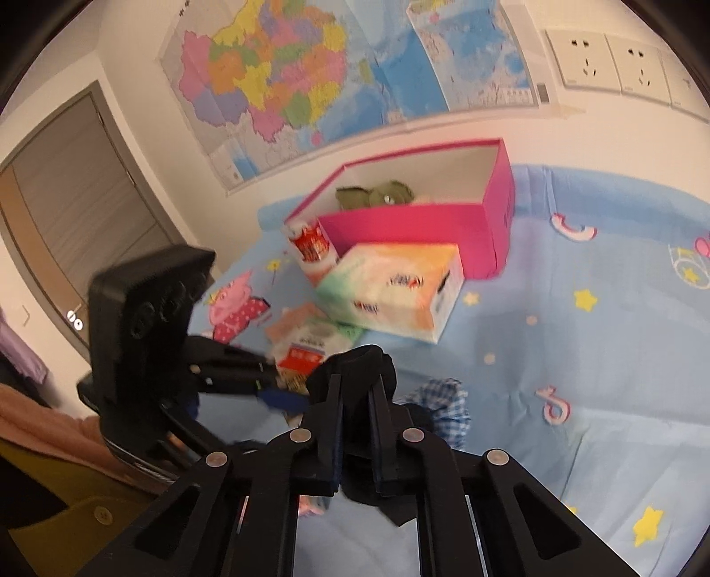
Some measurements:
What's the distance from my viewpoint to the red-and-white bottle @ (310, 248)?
28 centimetres.
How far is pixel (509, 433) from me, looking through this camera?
15 centimetres.
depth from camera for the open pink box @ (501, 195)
24 centimetres.
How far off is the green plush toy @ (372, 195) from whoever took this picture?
38 centimetres.
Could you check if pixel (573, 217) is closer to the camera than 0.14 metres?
No.
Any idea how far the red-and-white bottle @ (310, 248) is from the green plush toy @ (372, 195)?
17 centimetres.
